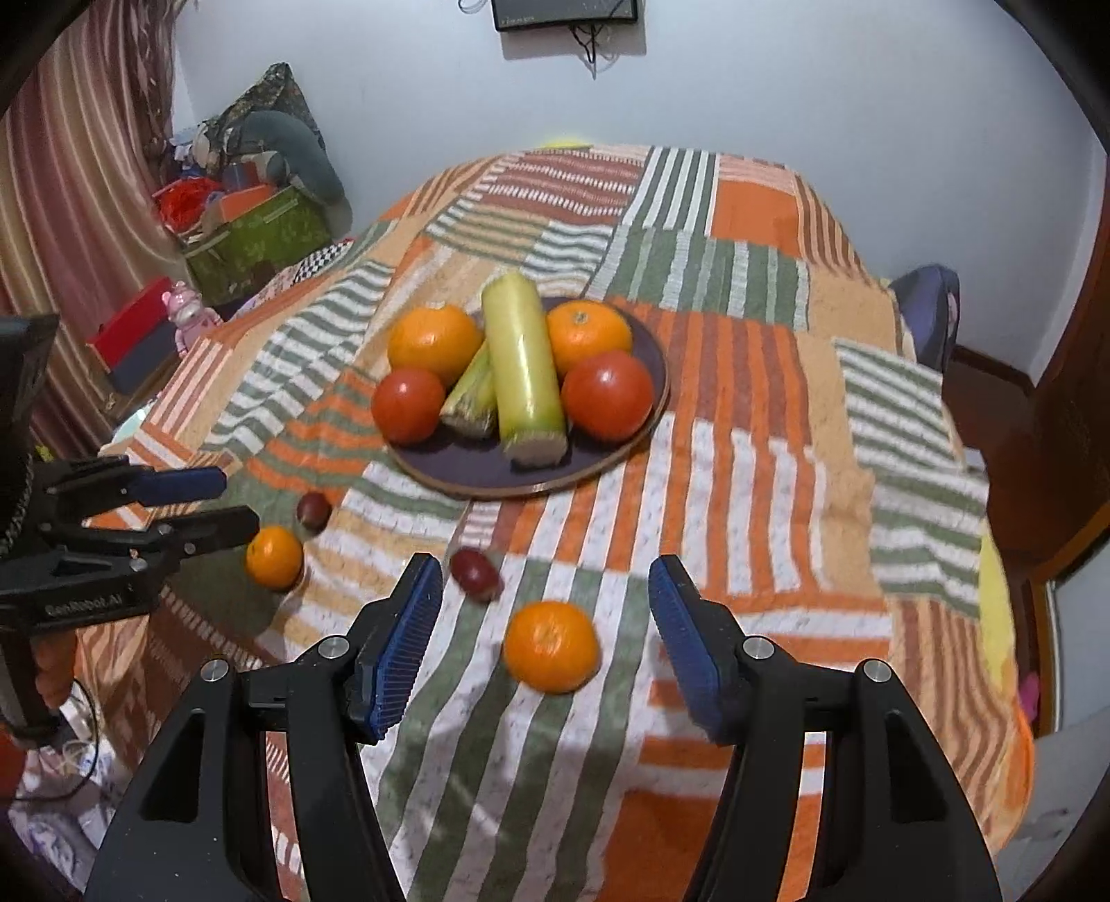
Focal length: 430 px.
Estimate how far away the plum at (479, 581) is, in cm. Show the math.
Physical size ≈ 2.8 cm
Edge pixels: (455, 550), (494, 599)
Size in the image = sqrt((494 - 455)^2 + (599 - 550)^2) = 63 px
Depth = focal length * physical size / size in the image = 430 * 2.8 / 63 = 19.1 cm
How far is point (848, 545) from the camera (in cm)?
18.1
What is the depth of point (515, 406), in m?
0.217
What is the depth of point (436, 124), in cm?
103.3
